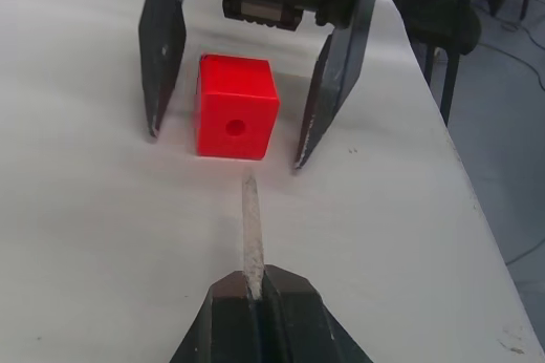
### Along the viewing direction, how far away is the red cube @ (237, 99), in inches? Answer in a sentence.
The red cube @ (237, 99) appears at a camera distance of 5.7 in.

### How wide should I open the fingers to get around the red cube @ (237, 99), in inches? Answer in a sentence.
The red cube @ (237, 99) is approximately 1.2 in in width.

